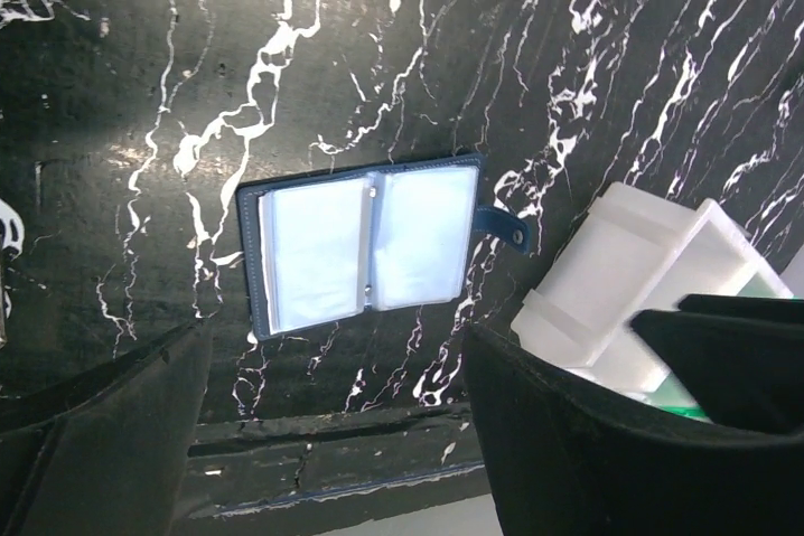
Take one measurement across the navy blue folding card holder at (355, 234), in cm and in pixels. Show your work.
Actual size ≈ 18.3 cm
Edge pixels: (245, 263), (524, 223)
Apparent size = √((524 − 245)² + (263 − 223)²) = 282 px
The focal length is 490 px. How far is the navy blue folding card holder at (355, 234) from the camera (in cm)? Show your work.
Distance = focal length × actual size ÷ apparent size = 490 × 18.3 ÷ 282 = 31.8 cm
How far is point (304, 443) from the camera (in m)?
0.394
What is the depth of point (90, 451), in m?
0.080
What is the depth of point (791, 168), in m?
0.498
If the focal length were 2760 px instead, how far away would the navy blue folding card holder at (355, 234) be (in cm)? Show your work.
Distance = focal length × actual size ÷ apparent size = 2760 × 18.3 ÷ 282 = 179.1 cm
